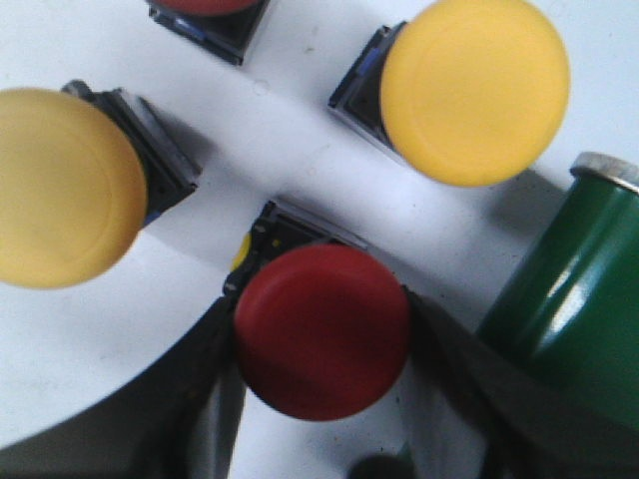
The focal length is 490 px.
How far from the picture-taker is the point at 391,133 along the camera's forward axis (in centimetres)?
10.0

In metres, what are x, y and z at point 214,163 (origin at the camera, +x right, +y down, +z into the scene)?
(-0.037, -0.019, 0.169)

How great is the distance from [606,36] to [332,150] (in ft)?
0.345

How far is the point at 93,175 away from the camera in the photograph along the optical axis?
0.092 m

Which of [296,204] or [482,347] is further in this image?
[296,204]

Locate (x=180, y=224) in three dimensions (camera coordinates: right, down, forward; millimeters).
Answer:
(-49, 2, 171)

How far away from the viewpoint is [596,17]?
173mm

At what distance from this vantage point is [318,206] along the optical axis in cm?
17.6

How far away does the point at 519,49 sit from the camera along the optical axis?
95 millimetres

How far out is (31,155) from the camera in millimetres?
90

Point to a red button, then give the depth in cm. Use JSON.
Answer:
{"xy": [321, 344], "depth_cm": 10.5}

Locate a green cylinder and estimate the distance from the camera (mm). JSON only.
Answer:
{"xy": [574, 299], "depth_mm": 115}

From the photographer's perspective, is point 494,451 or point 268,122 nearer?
point 494,451

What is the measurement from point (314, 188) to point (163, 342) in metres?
0.079

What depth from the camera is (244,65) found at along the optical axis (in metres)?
0.164

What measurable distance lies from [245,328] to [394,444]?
0.123 metres

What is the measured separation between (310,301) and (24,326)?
0.123 m

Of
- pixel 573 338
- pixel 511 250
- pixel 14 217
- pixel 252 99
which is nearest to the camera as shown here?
pixel 14 217

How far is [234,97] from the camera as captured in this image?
6.51 inches
